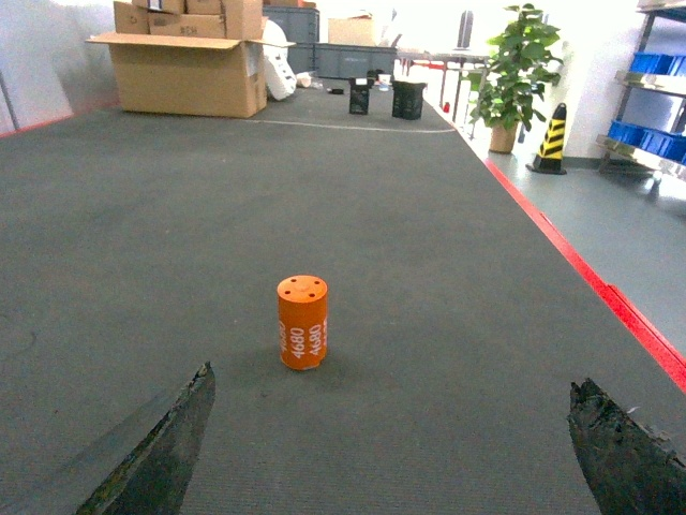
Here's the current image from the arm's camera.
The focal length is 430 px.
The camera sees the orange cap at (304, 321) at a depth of 36.8 cm.
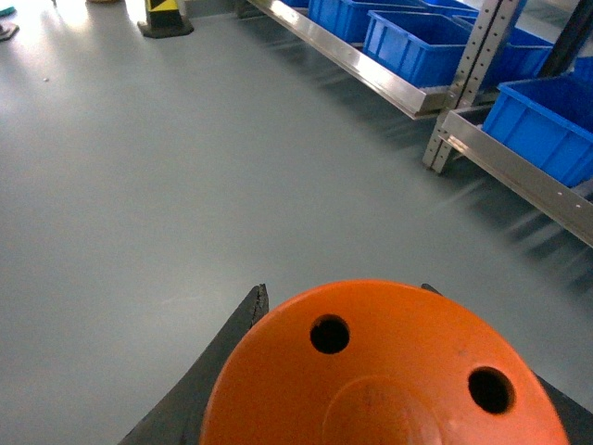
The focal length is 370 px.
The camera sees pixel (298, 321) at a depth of 7.4 cm.
